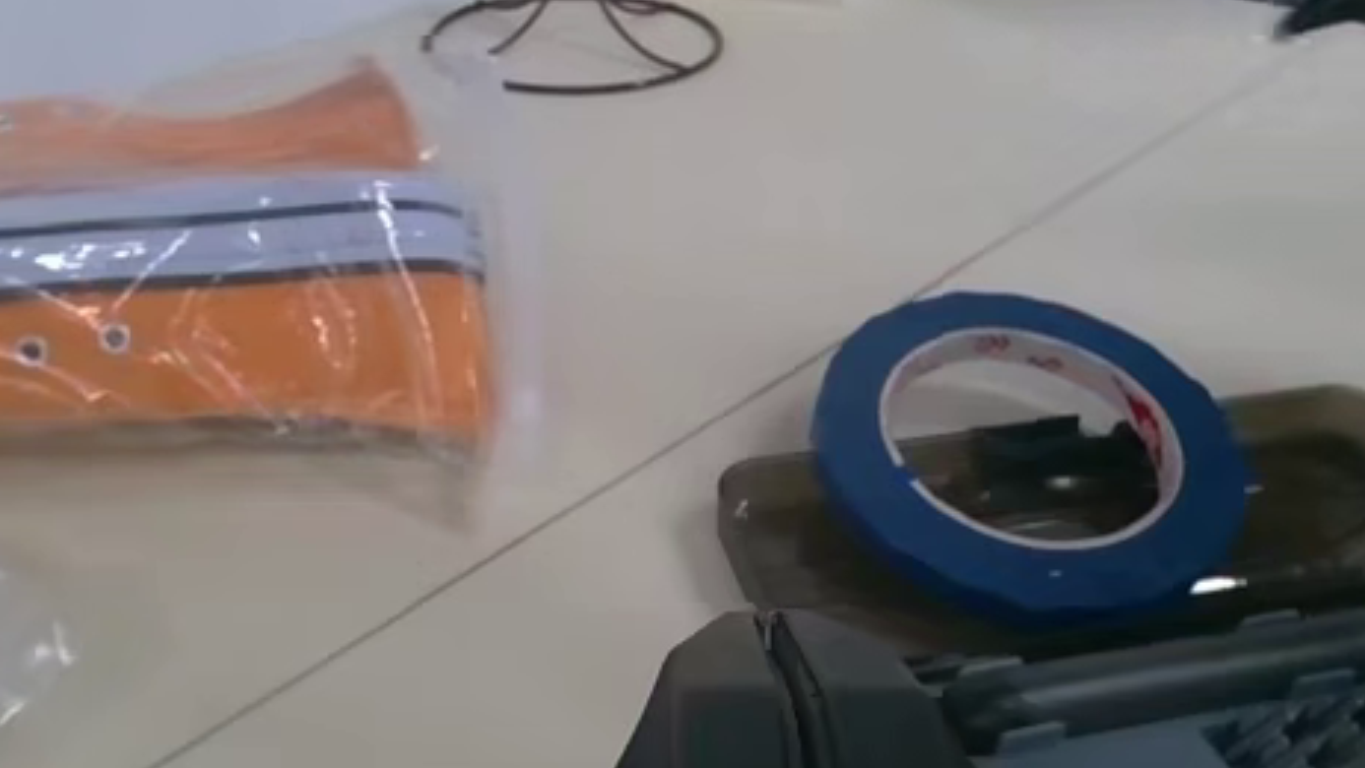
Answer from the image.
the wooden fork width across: no wooden fork in this image
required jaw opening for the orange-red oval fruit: not found
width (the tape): 4.4 inches
